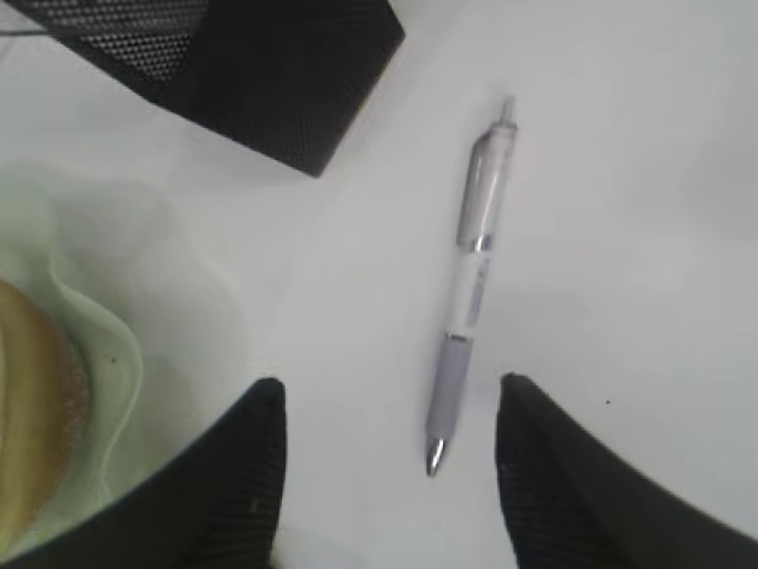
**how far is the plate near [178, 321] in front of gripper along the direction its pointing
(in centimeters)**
13.8cm more.

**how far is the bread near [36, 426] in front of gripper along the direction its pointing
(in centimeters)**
9.0cm more.

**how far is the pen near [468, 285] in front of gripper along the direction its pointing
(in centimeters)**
10.5cm more.

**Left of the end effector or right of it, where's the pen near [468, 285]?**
Right, as far as I can tell.

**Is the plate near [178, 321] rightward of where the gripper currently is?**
No.

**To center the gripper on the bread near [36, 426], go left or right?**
Should be left.

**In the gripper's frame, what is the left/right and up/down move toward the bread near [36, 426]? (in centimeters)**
Move 13.7cm to the left and 6.8cm down.

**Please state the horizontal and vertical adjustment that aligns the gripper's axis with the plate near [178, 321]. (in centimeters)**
Go 9.5cm to the left and 4.7cm down.

